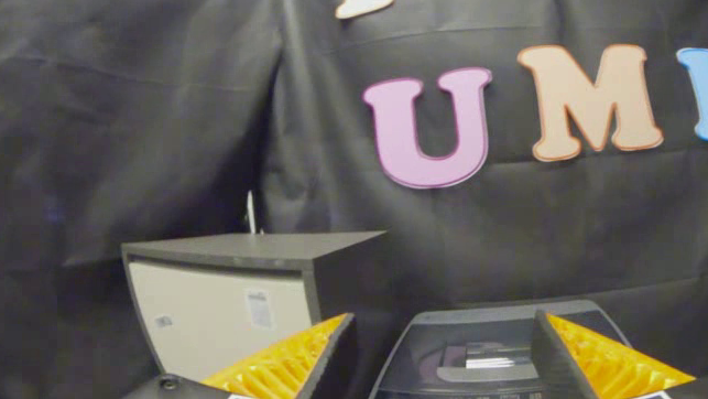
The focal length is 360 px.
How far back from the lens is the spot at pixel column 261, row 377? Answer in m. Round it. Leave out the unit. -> 0.10
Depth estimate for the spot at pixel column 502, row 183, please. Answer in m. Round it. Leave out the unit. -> 0.73
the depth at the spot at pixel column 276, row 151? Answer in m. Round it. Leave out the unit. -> 0.89
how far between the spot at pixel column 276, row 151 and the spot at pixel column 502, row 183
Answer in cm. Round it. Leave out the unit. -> 55
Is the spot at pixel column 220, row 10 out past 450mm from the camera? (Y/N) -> Y.
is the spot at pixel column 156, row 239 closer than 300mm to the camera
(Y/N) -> N.
